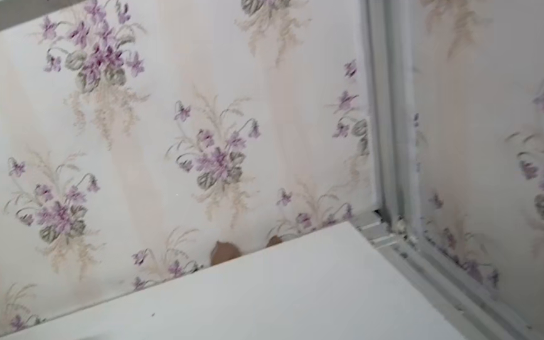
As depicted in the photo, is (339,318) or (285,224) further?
(285,224)

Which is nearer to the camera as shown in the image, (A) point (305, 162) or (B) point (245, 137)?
(B) point (245, 137)

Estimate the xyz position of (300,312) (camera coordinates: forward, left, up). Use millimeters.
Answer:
(479, -25, -141)

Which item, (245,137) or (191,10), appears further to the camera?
(245,137)

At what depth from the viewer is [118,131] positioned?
504mm

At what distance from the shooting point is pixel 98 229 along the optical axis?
532 millimetres

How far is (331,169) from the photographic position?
0.62 meters

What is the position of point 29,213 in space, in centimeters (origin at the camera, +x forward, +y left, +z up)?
(49.2, 31.4, -5.4)

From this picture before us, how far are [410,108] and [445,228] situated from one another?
5.72 inches

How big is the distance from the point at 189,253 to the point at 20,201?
24.1cm

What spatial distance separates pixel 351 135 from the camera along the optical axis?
0.62 meters

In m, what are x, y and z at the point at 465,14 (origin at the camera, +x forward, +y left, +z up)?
(0.469, -0.177, 0.141)

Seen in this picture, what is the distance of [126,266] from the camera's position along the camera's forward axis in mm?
562

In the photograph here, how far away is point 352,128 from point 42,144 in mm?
407

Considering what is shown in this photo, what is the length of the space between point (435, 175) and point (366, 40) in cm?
17.5

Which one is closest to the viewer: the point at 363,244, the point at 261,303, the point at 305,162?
the point at 261,303

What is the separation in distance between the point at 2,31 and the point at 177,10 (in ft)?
0.68

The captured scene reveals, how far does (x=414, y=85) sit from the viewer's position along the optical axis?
0.57 metres

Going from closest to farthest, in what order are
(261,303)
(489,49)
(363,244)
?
(489,49) → (261,303) → (363,244)

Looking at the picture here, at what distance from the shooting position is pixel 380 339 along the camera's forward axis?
1.453ft

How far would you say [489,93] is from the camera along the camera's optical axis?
0.48m

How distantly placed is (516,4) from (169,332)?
0.44m

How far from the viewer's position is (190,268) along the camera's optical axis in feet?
1.95
